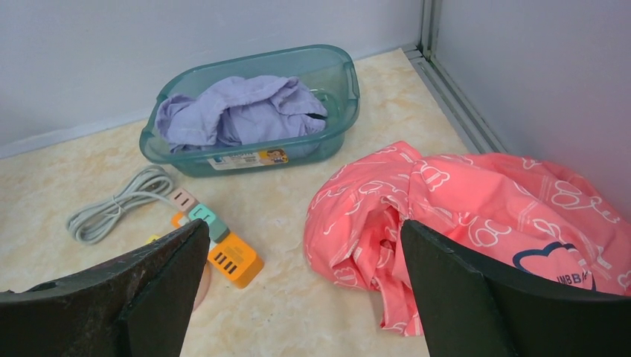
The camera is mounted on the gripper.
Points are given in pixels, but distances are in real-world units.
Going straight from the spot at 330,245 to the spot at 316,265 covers 50 mm.
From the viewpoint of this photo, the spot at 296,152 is 500 mm away.
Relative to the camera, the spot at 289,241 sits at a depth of 460 mm.
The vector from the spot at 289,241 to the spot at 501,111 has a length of 393 mm.
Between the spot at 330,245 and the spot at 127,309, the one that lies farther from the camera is the spot at 330,245.
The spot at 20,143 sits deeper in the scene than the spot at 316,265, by 343 mm.
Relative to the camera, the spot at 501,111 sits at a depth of 512 mm.
